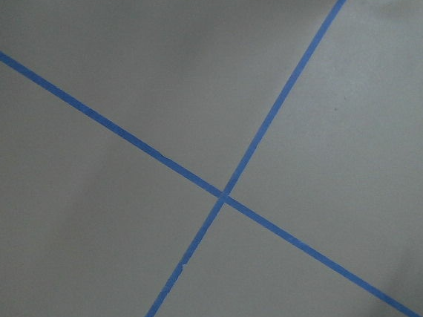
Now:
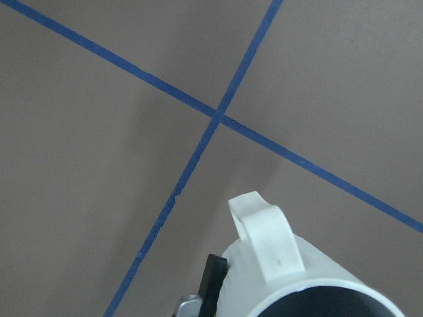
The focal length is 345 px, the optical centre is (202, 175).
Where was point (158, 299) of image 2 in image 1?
out of view
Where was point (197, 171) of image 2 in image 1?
[203, 243]
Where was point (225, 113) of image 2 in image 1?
[229, 195]
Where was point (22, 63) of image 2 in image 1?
[61, 143]
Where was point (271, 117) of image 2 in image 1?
[265, 200]
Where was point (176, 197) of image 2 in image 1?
[183, 265]
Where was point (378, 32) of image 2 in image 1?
[346, 140]
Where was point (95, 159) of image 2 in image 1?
[114, 229]
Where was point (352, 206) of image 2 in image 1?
[330, 278]
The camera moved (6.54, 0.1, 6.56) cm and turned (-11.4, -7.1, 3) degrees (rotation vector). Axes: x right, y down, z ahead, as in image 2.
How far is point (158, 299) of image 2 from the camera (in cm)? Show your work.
In image 1: out of view, so can't triangulate
Estimated depth ≈ 41.6 cm
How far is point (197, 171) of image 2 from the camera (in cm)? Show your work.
In image 1: (203, 243)
Lens distortion: small
Corrected for the turn = (203, 243) rotated by (11.4, 7.1, -3) degrees = (247, 172)
Shift in x = 247 − 197 = 50 px
Pixels from centre = 247 − 202 = 45 px
Depth = (focal length × move right − pixels from centre × move ahead) ÷ shift = (345 × 6.54 − 45 × 6.56) ÷ 50 = (2256.3 − 295.2) ÷ 50 = 1961.1 ÷ 50 = 39.2 cm
